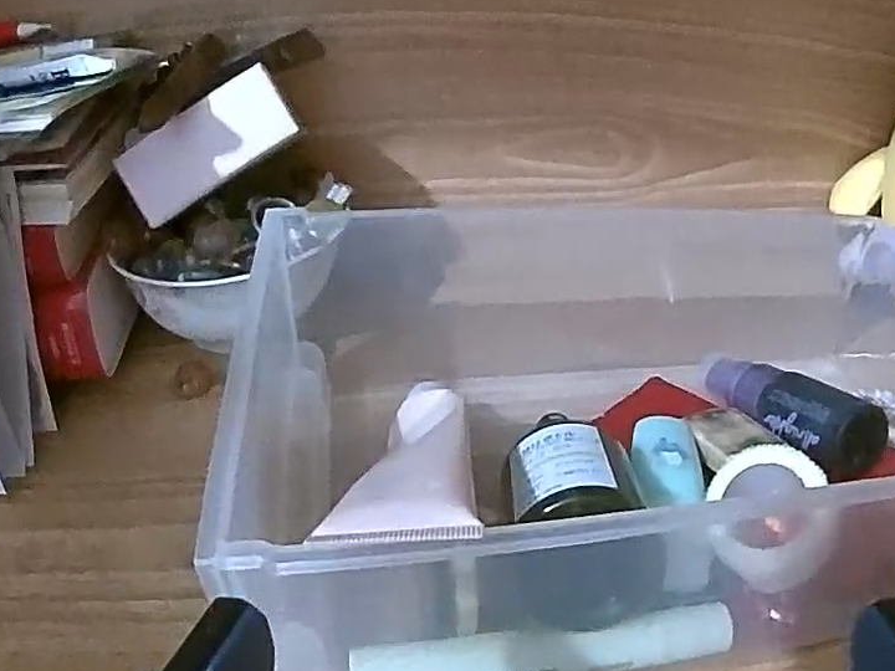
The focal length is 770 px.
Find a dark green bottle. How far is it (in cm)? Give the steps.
Pixel: (564, 471)
Endpoints: (510, 473), (610, 461)
Size in the image = √((610 − 510)² + (473 − 461)²) = 101 px
Real size ≈ 2.9 cm
Depth = focal length × real size / size in the image = 770 × 2.9 / 101 = 22.1 cm
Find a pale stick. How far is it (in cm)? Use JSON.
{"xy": [540, 664], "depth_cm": 19.0}
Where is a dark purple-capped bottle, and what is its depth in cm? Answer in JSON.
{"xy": [794, 409], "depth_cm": 25.5}
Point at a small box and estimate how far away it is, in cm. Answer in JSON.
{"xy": [209, 146], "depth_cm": 26.3}
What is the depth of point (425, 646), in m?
0.174
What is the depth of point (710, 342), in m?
0.335
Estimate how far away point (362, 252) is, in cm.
27.0
